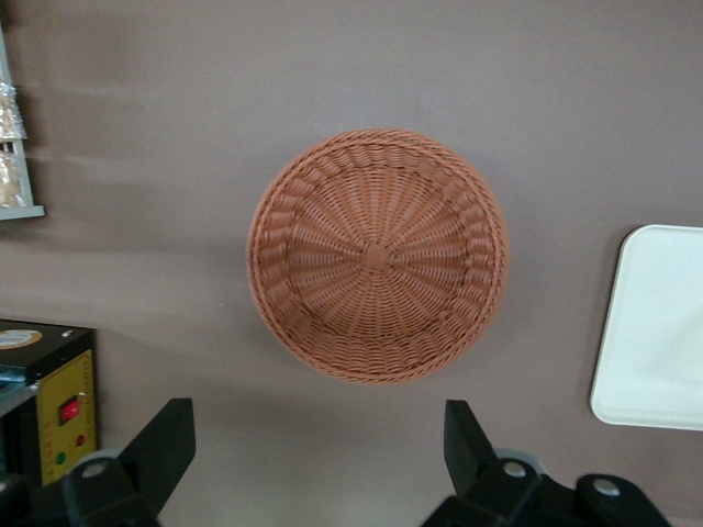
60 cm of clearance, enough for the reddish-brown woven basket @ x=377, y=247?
yes
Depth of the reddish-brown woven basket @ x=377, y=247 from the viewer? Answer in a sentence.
The camera is separated from the reddish-brown woven basket @ x=377, y=247 by 51.7 cm.
